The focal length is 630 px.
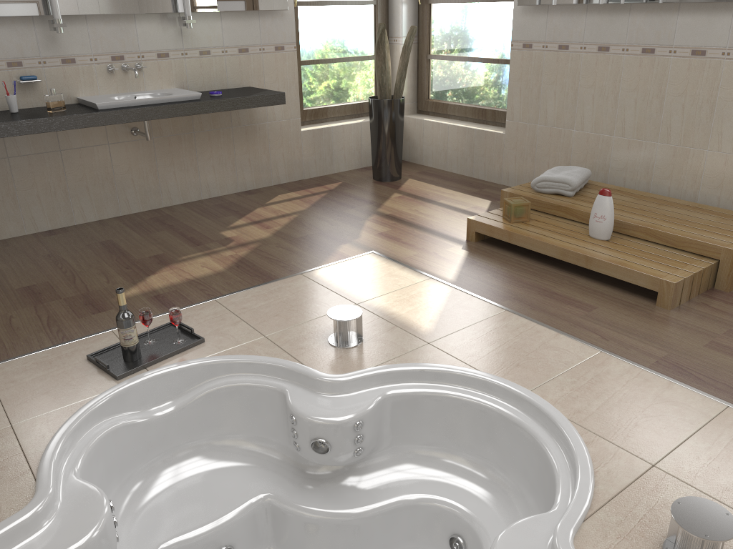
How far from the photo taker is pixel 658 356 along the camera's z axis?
100.0 inches

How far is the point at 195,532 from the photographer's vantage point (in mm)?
2253

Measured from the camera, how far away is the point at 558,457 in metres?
2.06

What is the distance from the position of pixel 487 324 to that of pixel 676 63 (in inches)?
84.3

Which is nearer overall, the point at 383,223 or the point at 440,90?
the point at 383,223

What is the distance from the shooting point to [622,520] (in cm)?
174

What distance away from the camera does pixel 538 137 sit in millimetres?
4614

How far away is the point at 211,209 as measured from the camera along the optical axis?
14.8ft

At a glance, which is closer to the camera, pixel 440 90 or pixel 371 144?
pixel 371 144

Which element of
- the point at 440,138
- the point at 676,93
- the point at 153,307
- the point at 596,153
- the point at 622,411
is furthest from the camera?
the point at 440,138

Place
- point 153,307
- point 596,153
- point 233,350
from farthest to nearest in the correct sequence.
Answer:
point 596,153 → point 153,307 → point 233,350

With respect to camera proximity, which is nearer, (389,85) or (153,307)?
(153,307)

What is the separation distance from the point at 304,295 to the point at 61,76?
2.22 meters

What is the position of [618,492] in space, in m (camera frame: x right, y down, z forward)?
(0.73, 0.63, 1.84)

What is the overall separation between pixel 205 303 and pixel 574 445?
1834mm

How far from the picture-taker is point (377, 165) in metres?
5.12

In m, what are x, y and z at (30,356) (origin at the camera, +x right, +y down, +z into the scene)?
(-1.39, 0.34, 2.63)

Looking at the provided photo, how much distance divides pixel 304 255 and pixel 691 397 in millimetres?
2121

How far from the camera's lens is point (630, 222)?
3.40 metres

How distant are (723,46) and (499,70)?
5.82 ft

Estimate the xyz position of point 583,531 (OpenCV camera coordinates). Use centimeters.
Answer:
(58, 69, 171)

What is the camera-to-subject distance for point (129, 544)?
7.21 ft

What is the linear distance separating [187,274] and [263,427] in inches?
46.1
